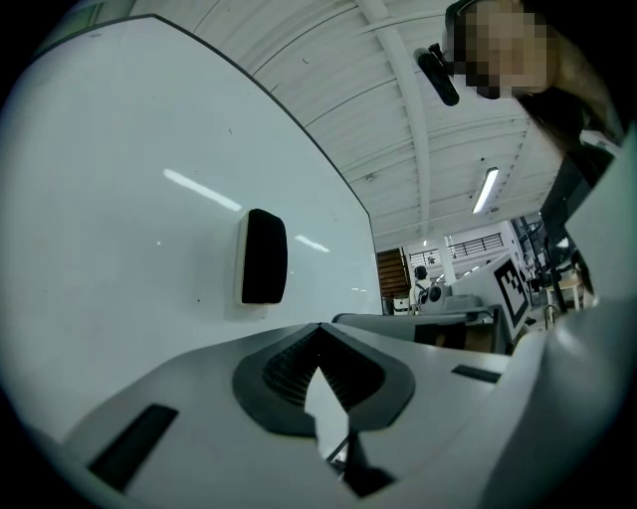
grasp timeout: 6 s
Q: Please report the distance between the lens and the point at <243, 238>. Give it in cm. Leave out the unit.
A: 16.7
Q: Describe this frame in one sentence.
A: A fisheye wrist view of a large white board with a black and white block on it, a person with a blurred face at upper right, and a workshop-like room with a black and white marker in the background.
Q: For this image, determine the depth of the eraser seen at <264, 256>. Give it in cm. Leave out the unit.
A: 17.1
Q: Can you tell me which is farther away, the point at <235, 306> or the point at <342, 330>?
A: point at <235, 306>
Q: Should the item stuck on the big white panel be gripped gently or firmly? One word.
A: Gently
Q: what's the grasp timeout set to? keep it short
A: 6 s
Q: Which is the more faraway one, the point at <249, 215> or the point at <339, 340>?
A: point at <249, 215>
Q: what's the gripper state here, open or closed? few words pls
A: Can't tell for sure from this view
